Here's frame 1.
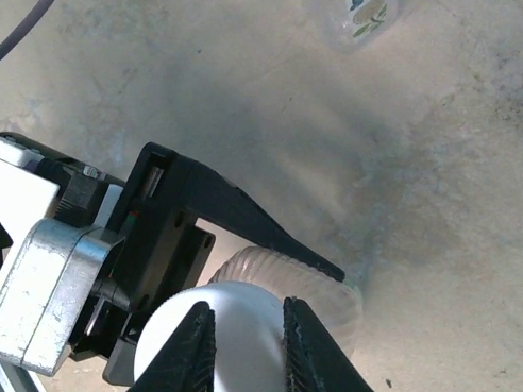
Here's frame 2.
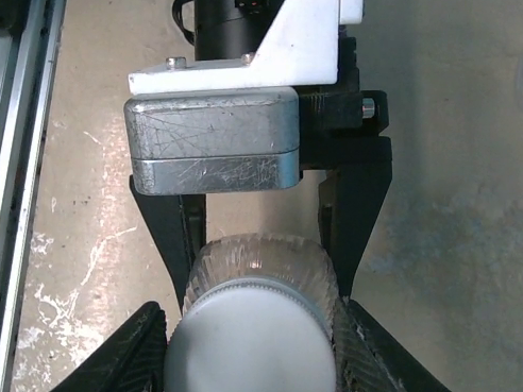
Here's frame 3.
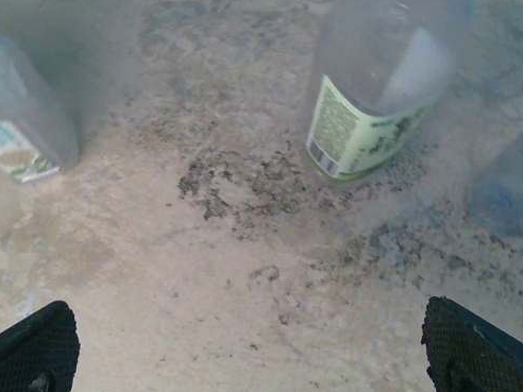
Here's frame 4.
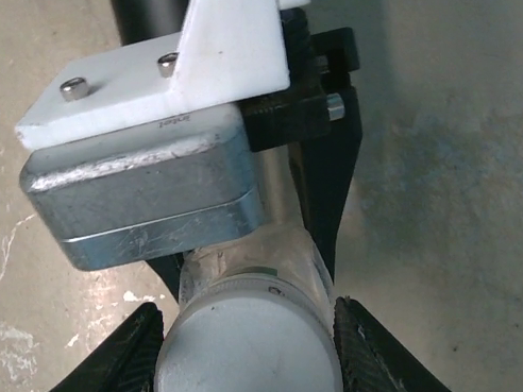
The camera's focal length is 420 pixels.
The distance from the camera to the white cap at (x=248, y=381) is 8.5 cm.
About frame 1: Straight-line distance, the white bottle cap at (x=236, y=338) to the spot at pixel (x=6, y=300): 6.8 cm.
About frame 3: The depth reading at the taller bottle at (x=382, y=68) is 18.0 cm.
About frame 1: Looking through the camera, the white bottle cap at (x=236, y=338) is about 9.9 cm away.
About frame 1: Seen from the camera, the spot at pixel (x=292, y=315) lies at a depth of 8.4 cm.
